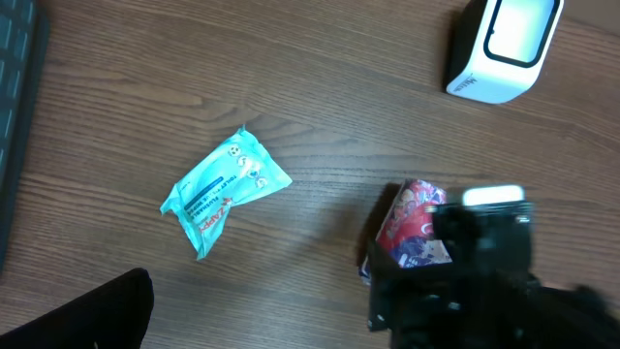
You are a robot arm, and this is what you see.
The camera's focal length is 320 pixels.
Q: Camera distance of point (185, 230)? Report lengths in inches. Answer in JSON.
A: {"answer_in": 13.3}
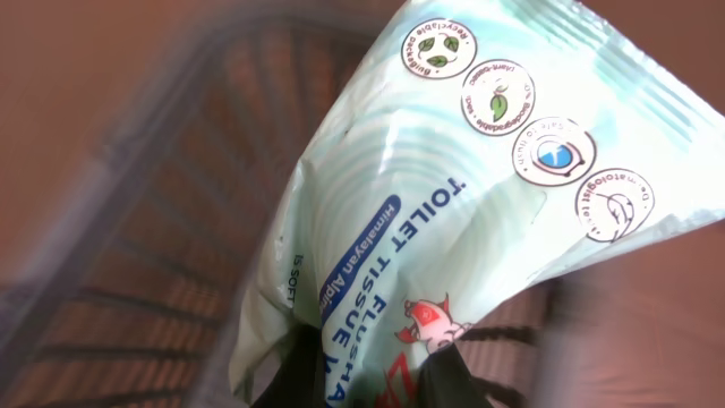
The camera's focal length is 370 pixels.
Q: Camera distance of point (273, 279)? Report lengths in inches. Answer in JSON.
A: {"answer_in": 3.5}
